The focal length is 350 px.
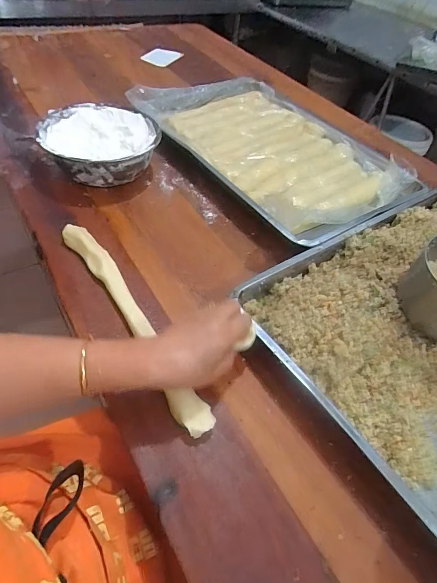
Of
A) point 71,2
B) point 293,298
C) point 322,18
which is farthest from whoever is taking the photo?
point 322,18

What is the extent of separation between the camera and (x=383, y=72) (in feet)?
5.677

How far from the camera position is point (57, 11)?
1.520m

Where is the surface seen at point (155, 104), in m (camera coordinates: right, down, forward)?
(-0.156, -0.461, 0.866)

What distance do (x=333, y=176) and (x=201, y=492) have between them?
0.643 m

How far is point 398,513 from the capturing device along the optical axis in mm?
363

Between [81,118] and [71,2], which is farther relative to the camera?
[71,2]

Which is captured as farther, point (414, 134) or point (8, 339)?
point (414, 134)

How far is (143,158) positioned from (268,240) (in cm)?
28.1

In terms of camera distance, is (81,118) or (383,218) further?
(81,118)

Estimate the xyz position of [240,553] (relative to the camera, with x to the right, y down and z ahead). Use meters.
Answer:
(0.020, 0.245, 0.329)

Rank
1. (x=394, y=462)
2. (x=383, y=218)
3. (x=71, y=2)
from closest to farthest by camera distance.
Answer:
(x=394, y=462), (x=383, y=218), (x=71, y=2)

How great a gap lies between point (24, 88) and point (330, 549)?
115.2 cm

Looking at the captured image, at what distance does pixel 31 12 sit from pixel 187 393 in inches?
74.35

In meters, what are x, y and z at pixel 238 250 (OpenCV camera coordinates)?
(0.035, -0.072, 0.618)

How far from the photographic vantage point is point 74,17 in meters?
1.535

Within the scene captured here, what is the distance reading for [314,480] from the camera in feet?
1.230

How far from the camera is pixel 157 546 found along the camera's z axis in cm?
40.6

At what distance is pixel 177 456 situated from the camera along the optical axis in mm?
383

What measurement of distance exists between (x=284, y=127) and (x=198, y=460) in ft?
2.557

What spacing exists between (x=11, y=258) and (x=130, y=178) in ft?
3.227

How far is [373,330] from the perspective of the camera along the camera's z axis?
465 mm

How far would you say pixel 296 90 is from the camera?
1.171 m
